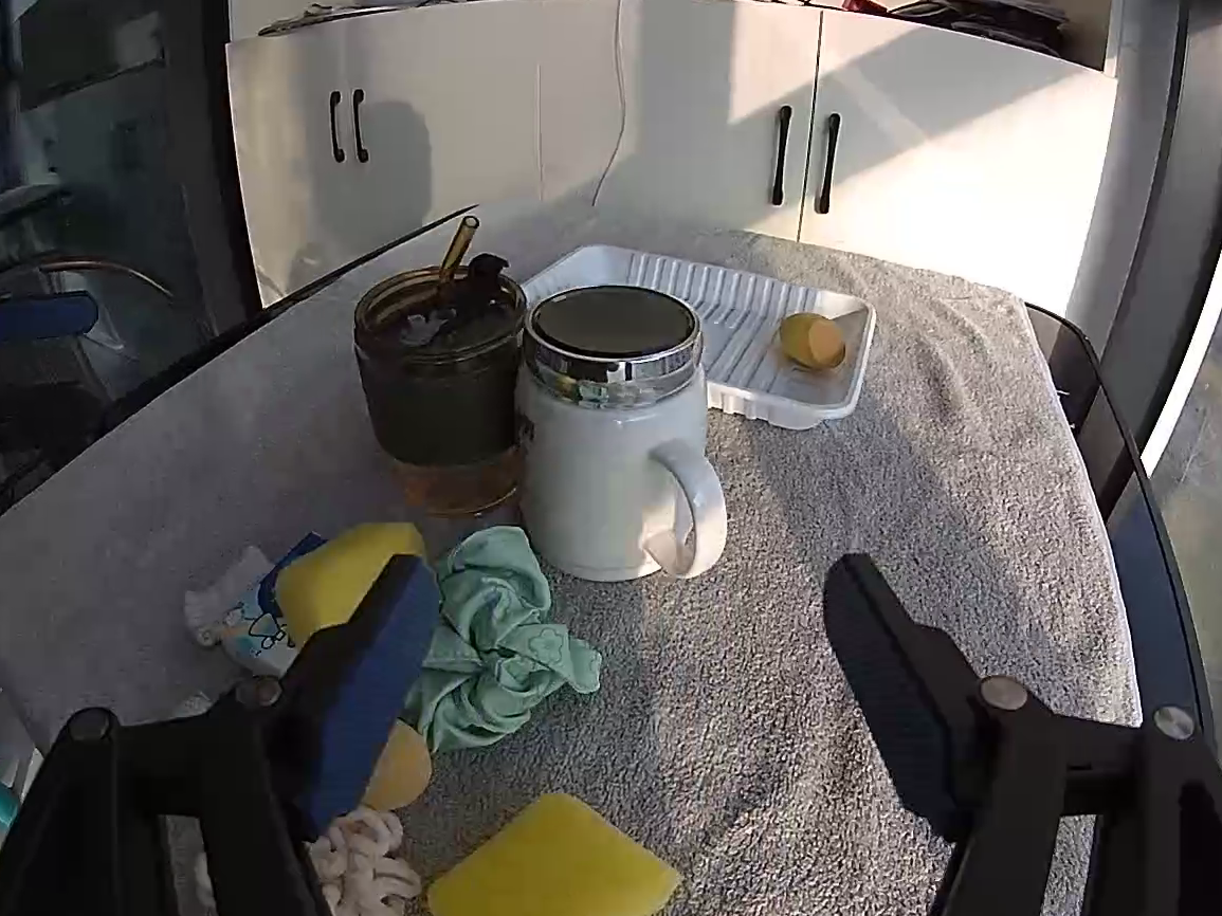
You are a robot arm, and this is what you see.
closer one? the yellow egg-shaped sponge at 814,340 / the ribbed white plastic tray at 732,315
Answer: The yellow egg-shaped sponge
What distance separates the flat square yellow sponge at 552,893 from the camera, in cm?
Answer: 15.6 centimetres
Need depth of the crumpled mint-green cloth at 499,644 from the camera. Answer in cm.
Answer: 21.6 centimetres
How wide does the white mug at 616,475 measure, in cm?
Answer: 8.1 centimetres
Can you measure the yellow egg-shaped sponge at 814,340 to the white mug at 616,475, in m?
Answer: 0.247 metres
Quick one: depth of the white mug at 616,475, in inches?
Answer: 10.5 inches
